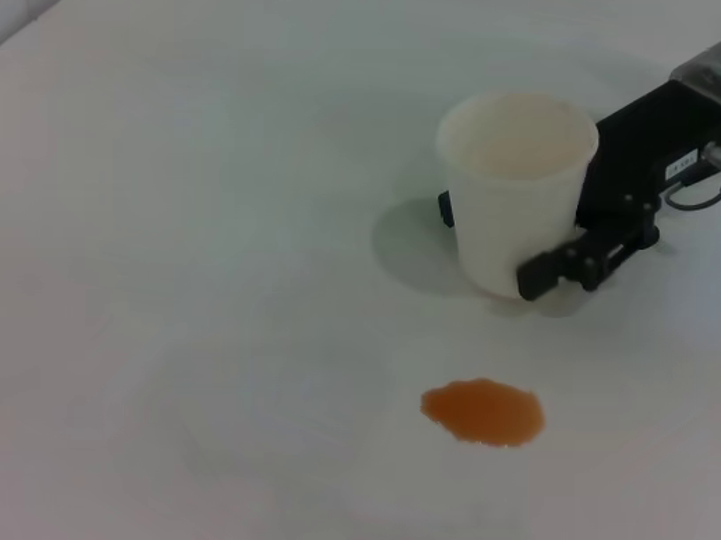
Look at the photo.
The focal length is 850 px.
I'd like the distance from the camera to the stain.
368 mm
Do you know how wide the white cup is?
60 mm
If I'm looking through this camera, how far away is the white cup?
408 mm
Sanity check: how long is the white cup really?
96 mm
